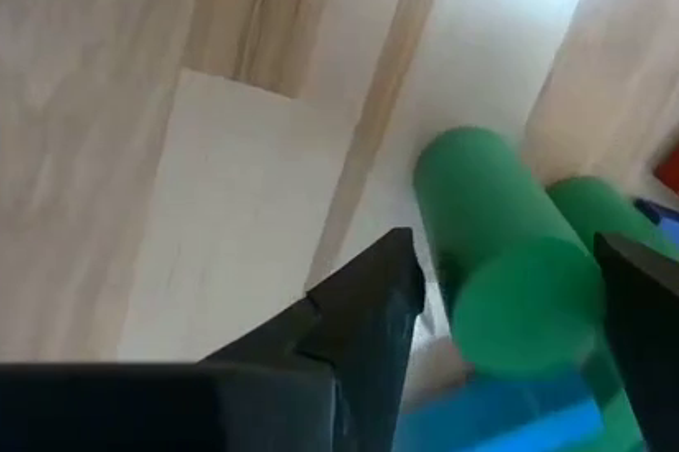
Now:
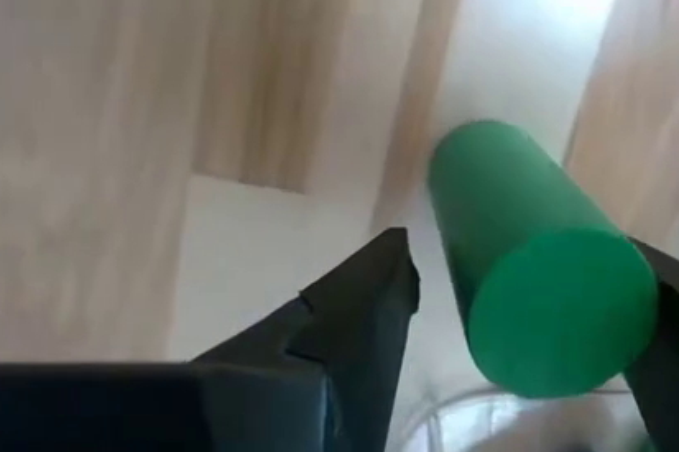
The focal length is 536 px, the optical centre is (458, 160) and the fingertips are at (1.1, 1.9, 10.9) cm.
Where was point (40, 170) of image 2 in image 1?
[27, 38]
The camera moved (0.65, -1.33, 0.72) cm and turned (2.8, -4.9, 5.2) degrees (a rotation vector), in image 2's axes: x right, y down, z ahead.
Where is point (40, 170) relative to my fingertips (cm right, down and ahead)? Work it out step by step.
Same point in image 1: (27, 38)
Lens distortion: small
With the camera's turn undone = (27, 38) rotated by (-2.8, 4.9, -5.2) degrees = (93, 107)
Shift in y = 107 - 170 = -63 px
Pixels from centre = 107 - 160 = -53 px
Depth = (focal length · move down - pixels from centre · move ahead) / shift = (536 · (-1.33) - (-53) · 0.72) / (-63) = (-712.88 - (-38.16)) / (-63) = -674.72 / (-63) = 10.7 cm
Right of the camera ≈ -8.5 cm
Down from the camera ≈ 0.2 cm
From the fingertips = (right, down, depth) - fingertips = (-8.5, 0.2, 10.7) - (1.1, 1.9, 10.9) = (-9.6, -1.7, -0.2) cm
Is that point where the fingertips would close? no
